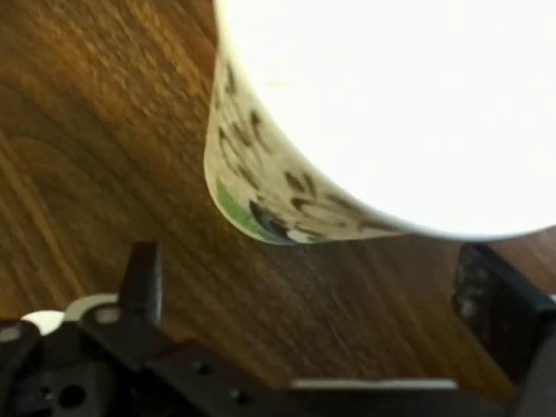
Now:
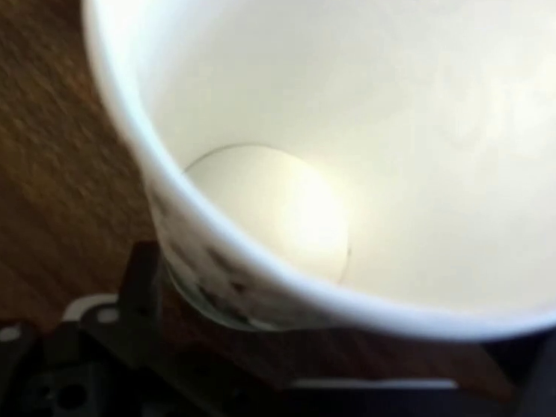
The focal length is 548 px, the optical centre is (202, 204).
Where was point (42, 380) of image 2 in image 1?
on the gripper
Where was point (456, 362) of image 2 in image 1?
[448, 276]
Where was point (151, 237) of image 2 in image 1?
[203, 155]
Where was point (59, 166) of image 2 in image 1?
[126, 88]
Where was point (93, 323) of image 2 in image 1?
on the gripper
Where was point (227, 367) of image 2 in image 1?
on the gripper
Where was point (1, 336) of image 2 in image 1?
on the gripper
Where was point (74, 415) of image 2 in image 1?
on the gripper
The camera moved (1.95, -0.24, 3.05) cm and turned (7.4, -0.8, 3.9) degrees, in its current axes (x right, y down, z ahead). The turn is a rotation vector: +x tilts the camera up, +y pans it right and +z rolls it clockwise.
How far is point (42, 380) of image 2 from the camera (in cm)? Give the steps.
In image 1: it moves with the camera, so can't triangulate
Depth ≈ 10.9 cm
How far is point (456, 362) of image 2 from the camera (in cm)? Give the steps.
In image 1: (448, 276)
Lens distortion: small
Without the rotation = (448, 276) rotated by (-7.4, 0.8, -3.9) degrees = (470, 332)
Disparity in y = 332 - 362 = -30 px
Pixels from centre = 332 - 204 = 128 px
Depth = (focal length × move down - pixels from centre × move ahead) / disparity = (548 × (-0.24) - 128 × 3.05) / (-30) = (-131.52 - 390.4) / (-30) = -521.92 / (-30) = 17.4 cm
